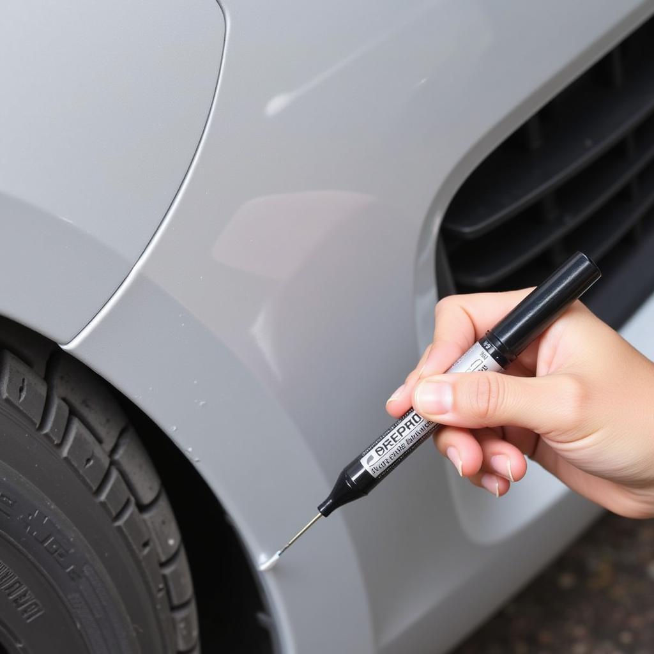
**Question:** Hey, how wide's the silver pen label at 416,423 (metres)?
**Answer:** 0.010 m

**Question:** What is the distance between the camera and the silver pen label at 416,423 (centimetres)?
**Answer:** 47.7 cm

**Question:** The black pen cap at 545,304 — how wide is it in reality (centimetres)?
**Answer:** 1.2 cm

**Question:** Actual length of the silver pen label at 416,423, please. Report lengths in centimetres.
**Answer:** 5.8 cm

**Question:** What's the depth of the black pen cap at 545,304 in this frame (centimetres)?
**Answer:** 46.7 cm

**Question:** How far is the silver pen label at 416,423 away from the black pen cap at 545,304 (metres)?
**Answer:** 0.060 m

